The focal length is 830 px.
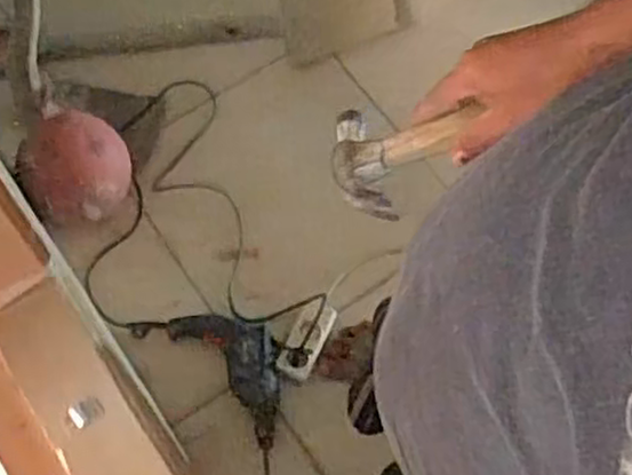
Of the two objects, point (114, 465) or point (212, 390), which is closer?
point (114, 465)

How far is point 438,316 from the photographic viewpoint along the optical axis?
39.2 cm

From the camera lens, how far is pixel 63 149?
146.9 centimetres

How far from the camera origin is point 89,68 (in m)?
1.603

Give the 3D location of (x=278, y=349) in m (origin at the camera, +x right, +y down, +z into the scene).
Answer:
(-0.065, 0.192, 1.427)

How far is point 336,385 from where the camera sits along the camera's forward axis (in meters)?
1.424

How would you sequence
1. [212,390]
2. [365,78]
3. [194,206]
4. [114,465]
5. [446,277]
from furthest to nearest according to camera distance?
[365,78] > [194,206] > [212,390] > [114,465] > [446,277]

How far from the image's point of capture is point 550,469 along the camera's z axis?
31.7cm

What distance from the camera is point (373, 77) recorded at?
5.595 ft

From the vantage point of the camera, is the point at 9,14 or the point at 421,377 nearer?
the point at 421,377

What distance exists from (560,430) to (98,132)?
1.327 metres

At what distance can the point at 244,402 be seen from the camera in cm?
139.5

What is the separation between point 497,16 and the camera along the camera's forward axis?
1837 mm

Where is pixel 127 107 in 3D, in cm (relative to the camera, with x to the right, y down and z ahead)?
(-36.1, -24.9, 158.8)

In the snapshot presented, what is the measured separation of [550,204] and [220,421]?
1.109 metres

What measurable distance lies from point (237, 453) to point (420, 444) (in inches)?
40.03

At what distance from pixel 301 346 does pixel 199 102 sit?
0.533 meters

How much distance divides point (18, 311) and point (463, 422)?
0.379m

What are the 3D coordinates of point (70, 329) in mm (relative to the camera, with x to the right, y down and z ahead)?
(-186, 69, 624)

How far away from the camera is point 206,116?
1.620 metres

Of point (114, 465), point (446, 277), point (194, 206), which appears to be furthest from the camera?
point (194, 206)

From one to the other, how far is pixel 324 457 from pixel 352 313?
0.254 m

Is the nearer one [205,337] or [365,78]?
[205,337]
